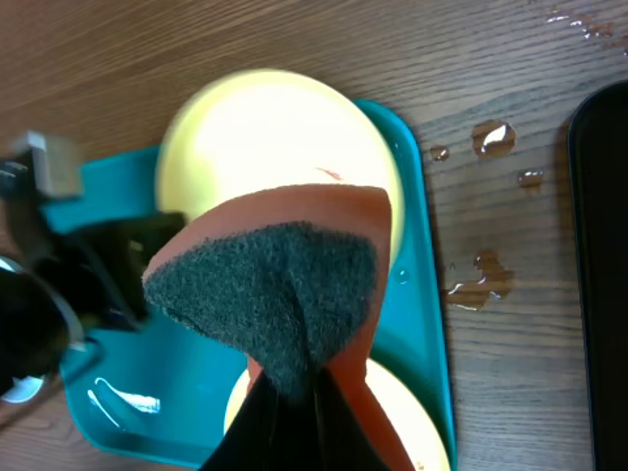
Q: Point x=288, y=336 vs point x=594, y=122: is the first one nearer the camera?
[A] No
[B] Yes
A: B
Q: Estimate how far from the lens point x=556, y=77 is.
[A] 6 inches
[B] 4 inches
[C] 10 inches
[D] 2 inches
A: C
Q: From the camera, how far is point x=586, y=318?
[A] 10 inches
[B] 16 inches
A: A
Q: Pick the nearer of point x=257, y=107 and point x=20, y=340.
[A] point x=257, y=107
[B] point x=20, y=340
A: B
